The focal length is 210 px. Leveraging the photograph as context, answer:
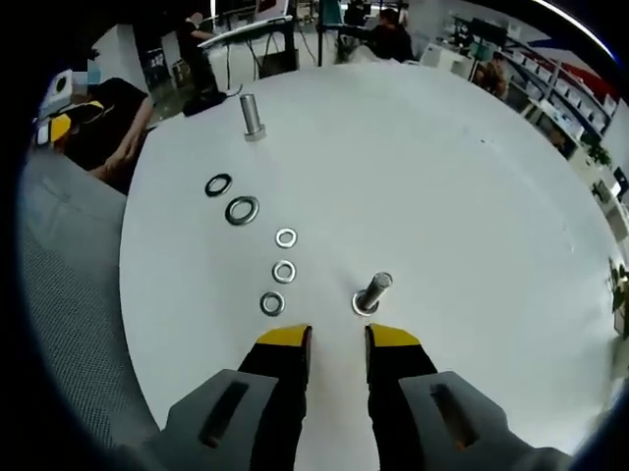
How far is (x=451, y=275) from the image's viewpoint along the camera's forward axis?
16.2 centimetres

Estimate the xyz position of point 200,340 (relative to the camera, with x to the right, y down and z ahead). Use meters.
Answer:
(-0.105, 0.088, 0.132)

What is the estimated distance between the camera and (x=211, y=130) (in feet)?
0.953

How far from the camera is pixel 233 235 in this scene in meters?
0.183

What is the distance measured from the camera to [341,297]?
0.509ft

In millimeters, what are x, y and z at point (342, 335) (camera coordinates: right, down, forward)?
(11, 74, 140)

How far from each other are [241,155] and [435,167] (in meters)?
0.256

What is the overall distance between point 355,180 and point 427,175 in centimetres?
9.2

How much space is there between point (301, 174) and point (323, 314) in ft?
0.490

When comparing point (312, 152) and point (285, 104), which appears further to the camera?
point (285, 104)

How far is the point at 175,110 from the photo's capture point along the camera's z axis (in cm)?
200.0

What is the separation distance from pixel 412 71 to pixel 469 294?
763 mm

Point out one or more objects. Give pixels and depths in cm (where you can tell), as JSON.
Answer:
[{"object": "white table", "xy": [473, 217], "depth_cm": 19.5}, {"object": "bigger stud", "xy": [252, 115], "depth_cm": 23.1}, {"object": "seated person", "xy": [99, 128]}, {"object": "small threaded stud", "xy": [372, 292], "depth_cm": 10.8}]

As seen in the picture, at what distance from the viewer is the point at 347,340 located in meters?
0.139

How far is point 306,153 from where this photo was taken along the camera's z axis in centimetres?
24.2

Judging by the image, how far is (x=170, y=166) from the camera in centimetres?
24.8

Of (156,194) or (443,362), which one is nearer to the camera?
(443,362)

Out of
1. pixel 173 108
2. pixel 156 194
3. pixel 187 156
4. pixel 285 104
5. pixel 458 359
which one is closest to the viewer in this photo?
pixel 458 359
